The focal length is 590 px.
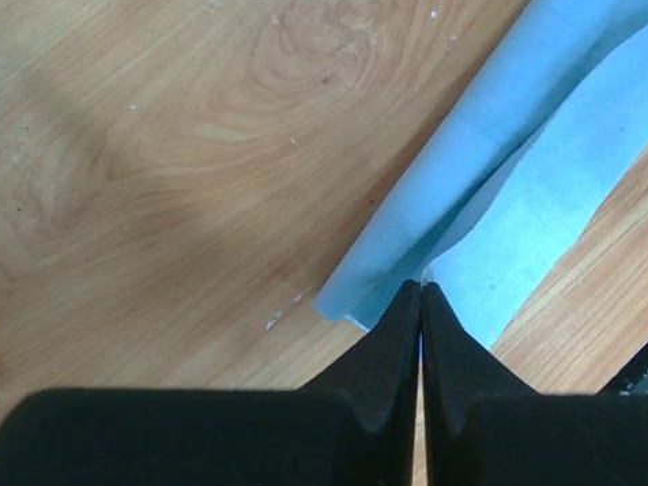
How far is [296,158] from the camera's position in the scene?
0.148 meters

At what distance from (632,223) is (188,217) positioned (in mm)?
144

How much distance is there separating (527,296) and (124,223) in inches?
4.75

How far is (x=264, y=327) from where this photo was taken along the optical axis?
0.162 m

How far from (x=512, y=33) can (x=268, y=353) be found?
109 millimetres

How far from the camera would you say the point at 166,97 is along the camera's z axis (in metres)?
0.135

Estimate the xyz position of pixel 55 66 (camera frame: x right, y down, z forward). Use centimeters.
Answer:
(-5.4, -3.6, 12.7)

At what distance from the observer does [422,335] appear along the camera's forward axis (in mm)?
109

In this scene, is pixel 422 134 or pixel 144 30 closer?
pixel 144 30

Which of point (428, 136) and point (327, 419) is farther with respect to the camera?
point (428, 136)

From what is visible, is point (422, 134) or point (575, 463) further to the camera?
point (422, 134)

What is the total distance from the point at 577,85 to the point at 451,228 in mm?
55

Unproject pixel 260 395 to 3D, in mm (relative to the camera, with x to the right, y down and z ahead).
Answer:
(-4, 9, 36)

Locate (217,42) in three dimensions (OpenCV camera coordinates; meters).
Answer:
(-0.023, -0.044, 0.134)

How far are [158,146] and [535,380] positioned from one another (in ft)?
0.478

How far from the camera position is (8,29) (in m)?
0.123

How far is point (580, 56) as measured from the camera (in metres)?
0.156

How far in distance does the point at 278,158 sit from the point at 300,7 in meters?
0.036

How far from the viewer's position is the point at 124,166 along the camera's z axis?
138 mm

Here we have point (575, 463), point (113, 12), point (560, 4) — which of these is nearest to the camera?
point (575, 463)

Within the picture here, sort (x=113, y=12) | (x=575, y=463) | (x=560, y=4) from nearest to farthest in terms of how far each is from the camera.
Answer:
(x=575, y=463) → (x=113, y=12) → (x=560, y=4)

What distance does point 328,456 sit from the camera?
0.034 meters

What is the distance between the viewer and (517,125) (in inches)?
6.25
